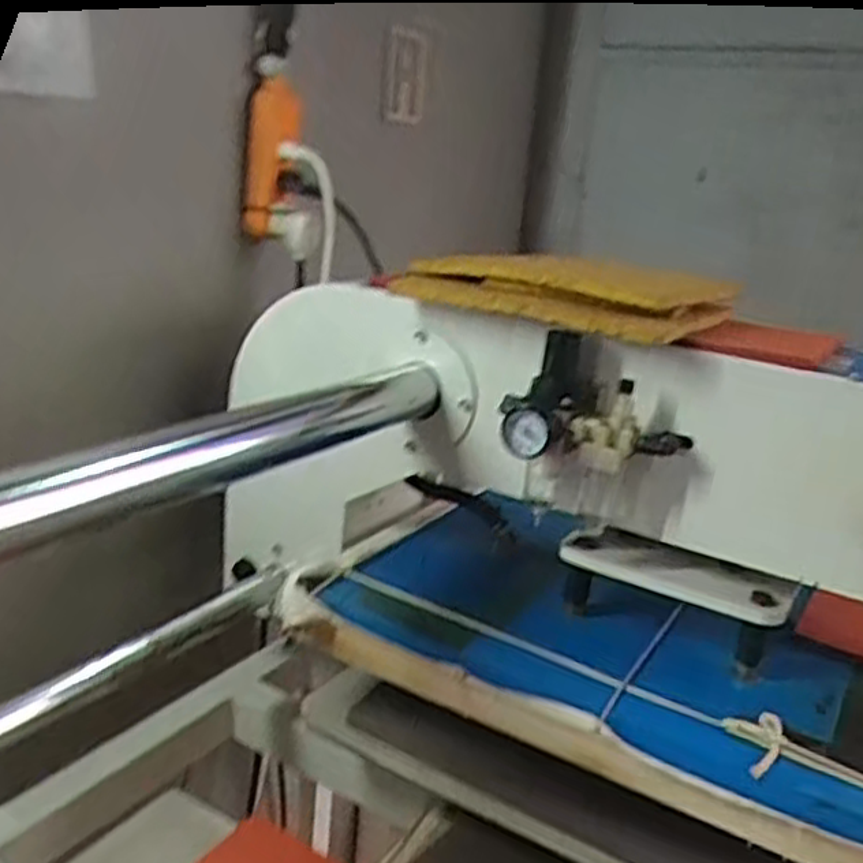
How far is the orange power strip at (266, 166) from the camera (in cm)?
98.7
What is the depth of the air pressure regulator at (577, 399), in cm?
69.5
